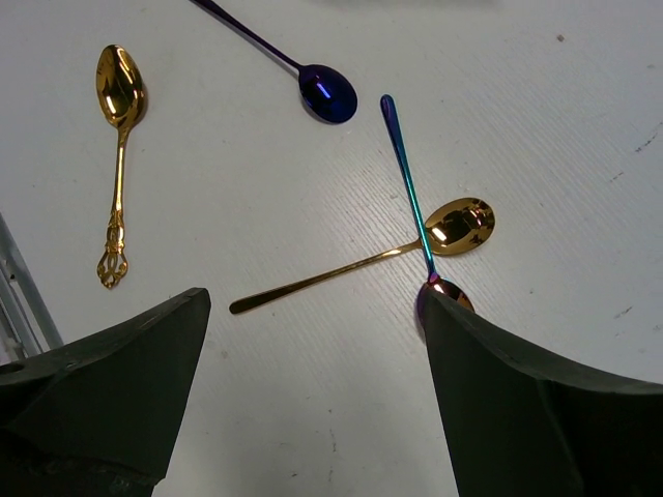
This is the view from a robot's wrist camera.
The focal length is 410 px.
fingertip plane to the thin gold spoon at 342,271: 4.2 inches.
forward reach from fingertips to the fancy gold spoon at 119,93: 9.4 inches.
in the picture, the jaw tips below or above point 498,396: Above.
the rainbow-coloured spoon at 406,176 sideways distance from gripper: Right: 2.5 inches.
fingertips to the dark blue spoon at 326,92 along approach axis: 9.1 inches.
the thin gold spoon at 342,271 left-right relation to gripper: Right.
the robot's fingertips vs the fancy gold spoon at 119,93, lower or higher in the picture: Lower.
